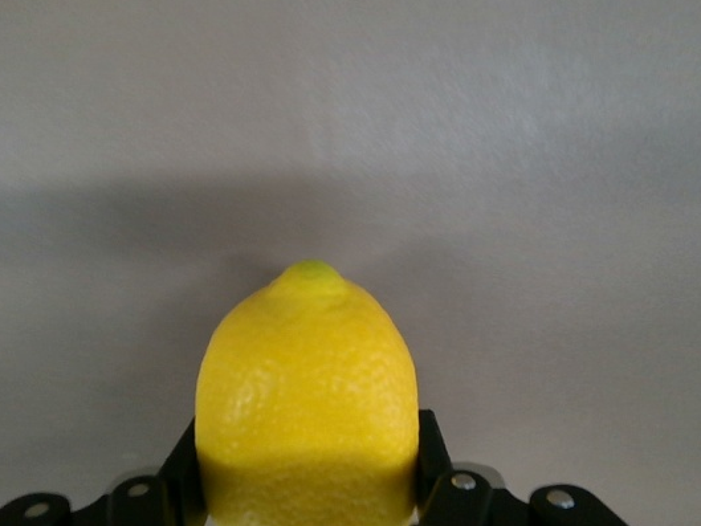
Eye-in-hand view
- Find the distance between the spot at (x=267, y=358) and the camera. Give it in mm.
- 118mm
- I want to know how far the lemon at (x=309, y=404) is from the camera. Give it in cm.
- 11.3cm
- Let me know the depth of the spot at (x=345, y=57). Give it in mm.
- 176mm
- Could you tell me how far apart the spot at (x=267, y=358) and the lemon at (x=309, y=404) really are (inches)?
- 0.6in
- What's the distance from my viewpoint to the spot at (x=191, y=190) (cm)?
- 18.3cm
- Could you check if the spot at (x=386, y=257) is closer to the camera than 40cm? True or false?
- true
